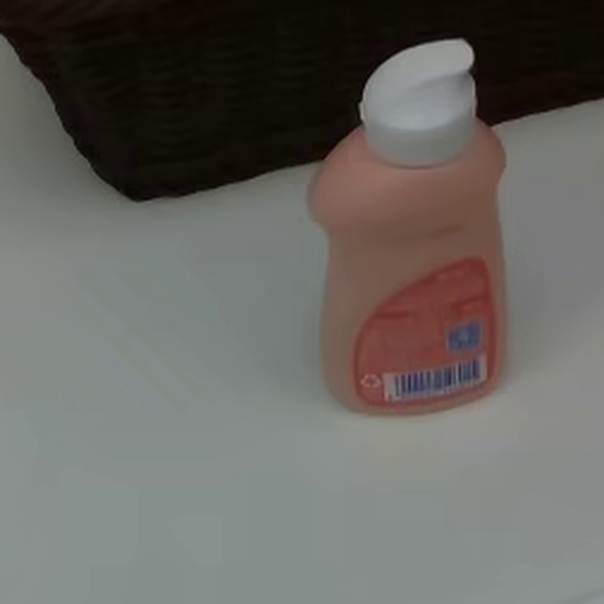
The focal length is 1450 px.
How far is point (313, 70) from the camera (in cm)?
47.3
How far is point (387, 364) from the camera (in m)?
0.427
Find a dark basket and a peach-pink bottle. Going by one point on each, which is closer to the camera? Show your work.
Dark basket: pixel (196, 72), depth ≈ 46.1 cm
Peach-pink bottle: pixel (402, 194), depth ≈ 37.6 cm
Depths: 37.6 < 46.1
Answer: peach-pink bottle
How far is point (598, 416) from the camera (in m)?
0.438
